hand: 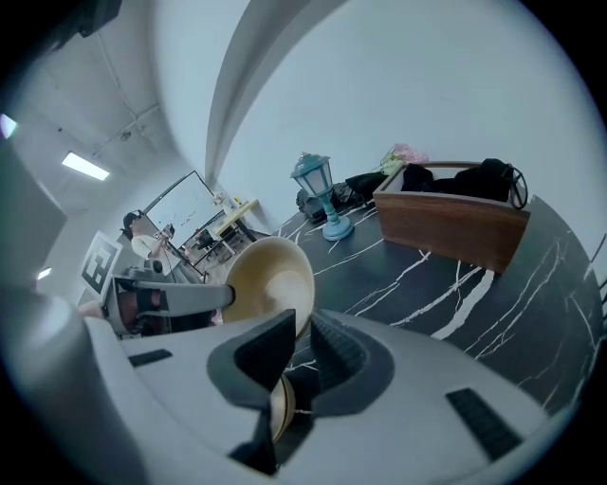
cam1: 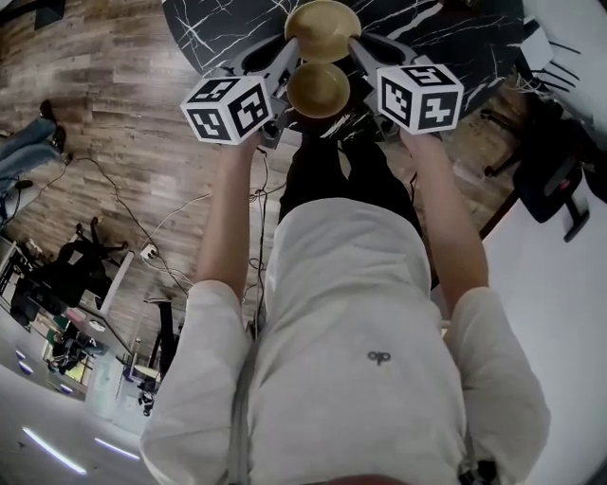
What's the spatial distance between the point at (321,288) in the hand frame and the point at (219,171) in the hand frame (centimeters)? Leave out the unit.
223.0

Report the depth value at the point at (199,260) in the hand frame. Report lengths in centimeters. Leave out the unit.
289.2

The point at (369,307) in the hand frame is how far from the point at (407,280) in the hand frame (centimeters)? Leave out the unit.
6.5

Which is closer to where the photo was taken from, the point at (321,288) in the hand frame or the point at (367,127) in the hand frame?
point at (321,288) in the hand frame

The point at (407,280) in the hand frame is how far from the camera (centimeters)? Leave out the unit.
16.9

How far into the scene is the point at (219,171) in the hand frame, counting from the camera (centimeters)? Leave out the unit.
175.4

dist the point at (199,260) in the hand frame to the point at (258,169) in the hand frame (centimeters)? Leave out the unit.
291.5

